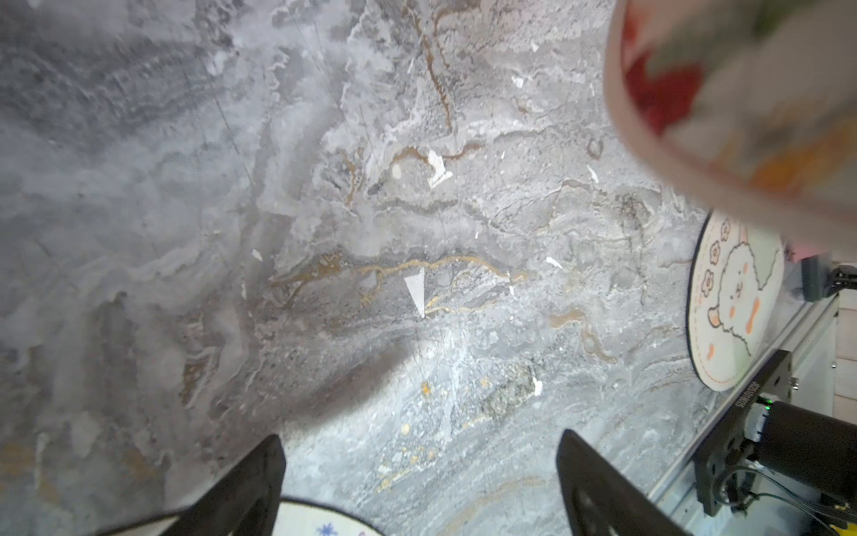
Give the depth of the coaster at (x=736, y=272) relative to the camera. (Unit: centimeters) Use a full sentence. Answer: The scene depth at the coaster at (x=736, y=272) is 26.7 centimeters.
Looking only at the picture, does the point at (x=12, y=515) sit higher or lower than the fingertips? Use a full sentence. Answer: The point at (x=12, y=515) is lower in the picture.
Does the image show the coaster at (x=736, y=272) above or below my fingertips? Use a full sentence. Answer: In the image, the coaster at (x=736, y=272) is above the fingertips.
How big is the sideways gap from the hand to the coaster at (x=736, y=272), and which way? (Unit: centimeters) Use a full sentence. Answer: To line the gripper up with the coaster at (x=736, y=272), it needs to move 28.1 centimeters right.
